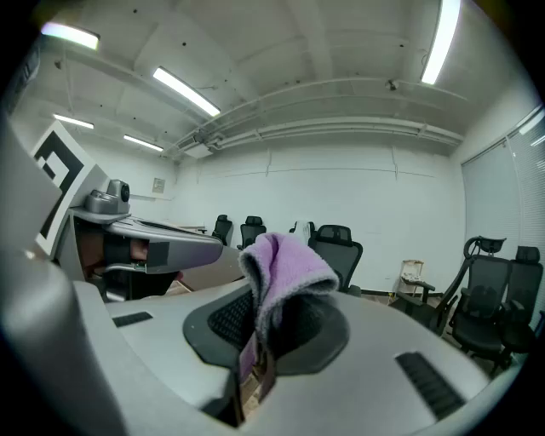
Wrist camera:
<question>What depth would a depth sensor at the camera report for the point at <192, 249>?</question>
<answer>0.3 feet</answer>
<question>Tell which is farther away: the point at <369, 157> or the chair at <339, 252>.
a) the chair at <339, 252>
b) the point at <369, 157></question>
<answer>b</answer>
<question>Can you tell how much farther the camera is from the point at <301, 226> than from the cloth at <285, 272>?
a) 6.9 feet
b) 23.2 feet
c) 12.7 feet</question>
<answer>a</answer>
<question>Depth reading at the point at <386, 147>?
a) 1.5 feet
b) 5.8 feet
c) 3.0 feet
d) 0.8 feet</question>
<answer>b</answer>
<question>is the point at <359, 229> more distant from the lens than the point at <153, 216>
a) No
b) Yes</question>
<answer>a</answer>
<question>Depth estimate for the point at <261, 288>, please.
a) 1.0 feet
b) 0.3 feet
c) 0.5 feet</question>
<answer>b</answer>
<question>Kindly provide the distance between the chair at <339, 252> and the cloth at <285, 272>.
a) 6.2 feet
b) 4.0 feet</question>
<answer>b</answer>
